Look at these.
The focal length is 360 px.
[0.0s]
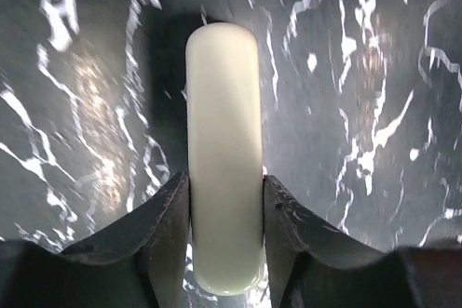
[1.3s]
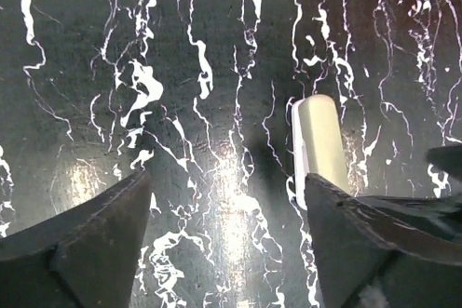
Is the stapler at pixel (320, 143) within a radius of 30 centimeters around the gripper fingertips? Yes.
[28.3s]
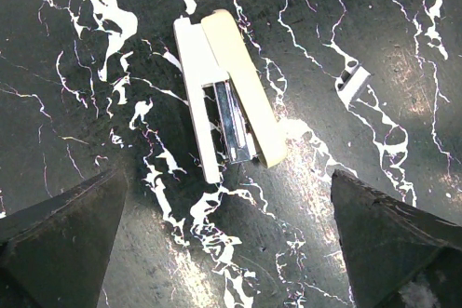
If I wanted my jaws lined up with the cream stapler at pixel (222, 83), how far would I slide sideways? Left by 0.4 centimeters.
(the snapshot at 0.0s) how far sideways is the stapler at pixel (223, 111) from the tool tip Left by 0.1 centimeters.
